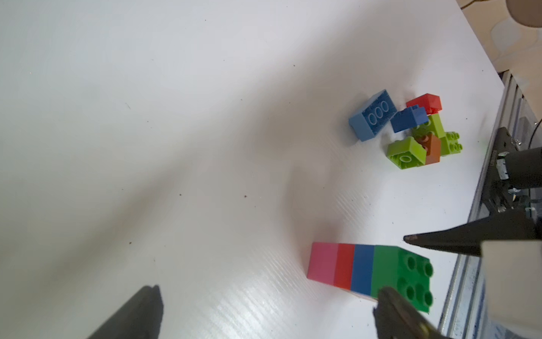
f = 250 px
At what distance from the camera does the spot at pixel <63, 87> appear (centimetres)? Approximately 16.9 cm.
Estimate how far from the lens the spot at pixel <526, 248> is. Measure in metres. Approximately 0.118 m.
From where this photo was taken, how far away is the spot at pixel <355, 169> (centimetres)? Approximately 29.3 cm.
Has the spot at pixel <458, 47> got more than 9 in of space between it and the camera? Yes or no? Yes.
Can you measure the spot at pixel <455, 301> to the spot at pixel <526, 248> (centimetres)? Approximately 28.3 cm.
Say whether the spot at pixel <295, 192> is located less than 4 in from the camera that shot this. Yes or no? No.
